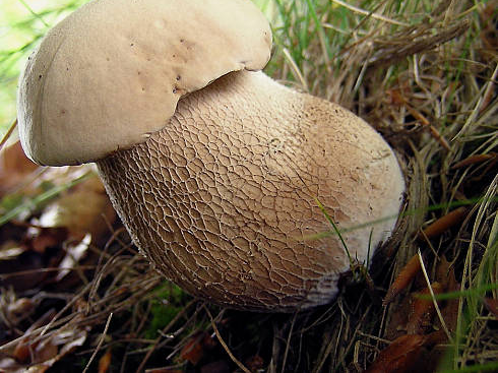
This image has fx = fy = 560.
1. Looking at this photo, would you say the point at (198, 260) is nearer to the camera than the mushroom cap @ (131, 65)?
no
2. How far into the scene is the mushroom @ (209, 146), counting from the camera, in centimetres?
roughly 17.5 centimetres
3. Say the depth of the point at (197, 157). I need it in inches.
roughly 6.9 inches
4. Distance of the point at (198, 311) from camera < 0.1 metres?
no
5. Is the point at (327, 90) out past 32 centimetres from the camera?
no
